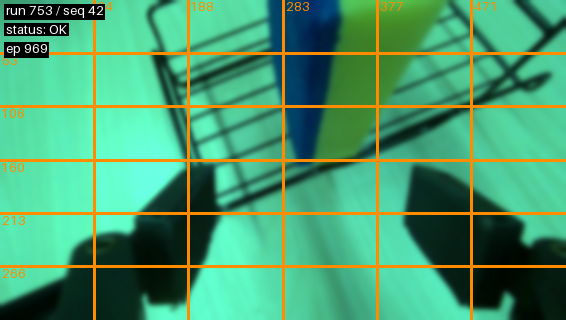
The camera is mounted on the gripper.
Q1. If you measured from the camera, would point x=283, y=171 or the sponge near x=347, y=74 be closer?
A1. sponge near x=347, y=74

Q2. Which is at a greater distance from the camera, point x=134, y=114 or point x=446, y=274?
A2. point x=134, y=114

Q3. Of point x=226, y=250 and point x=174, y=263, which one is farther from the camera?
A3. point x=226, y=250

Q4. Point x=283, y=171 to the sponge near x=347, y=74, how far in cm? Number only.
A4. 12.3

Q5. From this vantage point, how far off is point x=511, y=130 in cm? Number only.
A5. 19.8

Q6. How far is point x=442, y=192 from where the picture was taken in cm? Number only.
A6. 8.1

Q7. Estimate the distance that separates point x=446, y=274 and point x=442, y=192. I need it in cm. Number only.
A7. 2.2

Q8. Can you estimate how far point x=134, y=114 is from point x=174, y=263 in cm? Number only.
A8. 19.1

